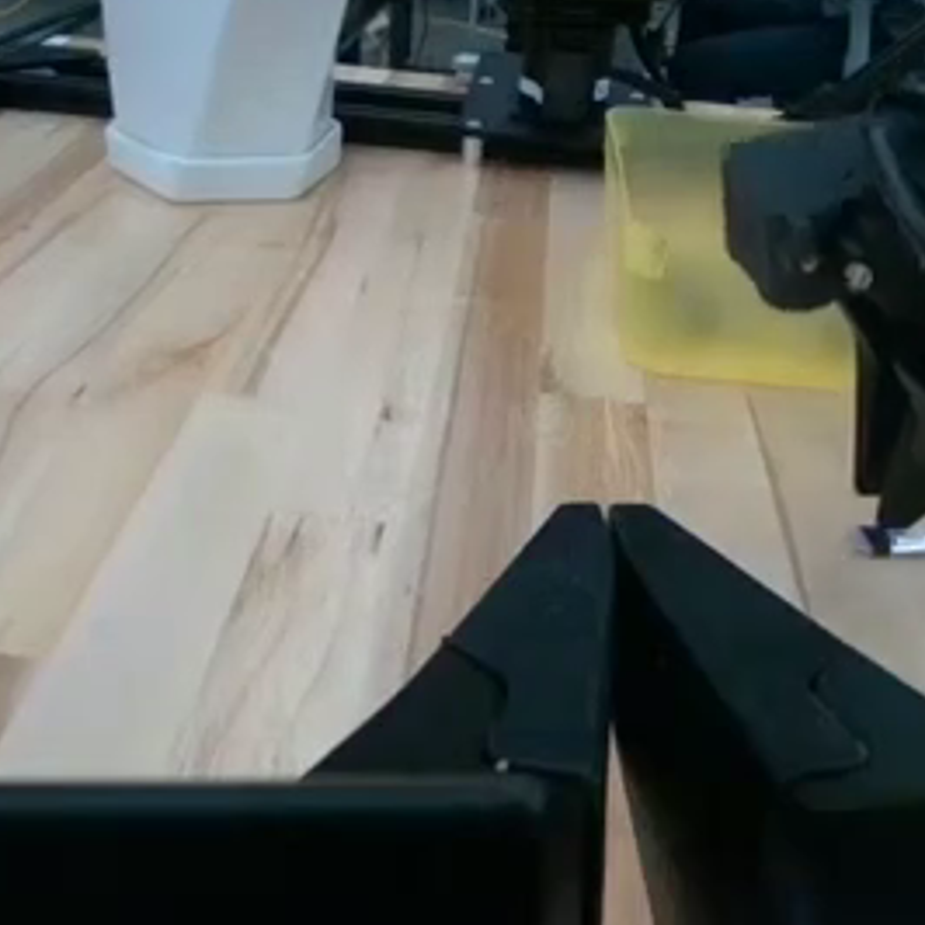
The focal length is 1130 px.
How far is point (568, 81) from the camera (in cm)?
70.7
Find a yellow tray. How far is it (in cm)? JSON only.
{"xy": [697, 321], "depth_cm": 47.6}
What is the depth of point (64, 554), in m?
0.351
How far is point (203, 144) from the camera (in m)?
0.599
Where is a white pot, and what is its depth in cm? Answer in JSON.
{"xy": [224, 8], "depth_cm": 55.8}
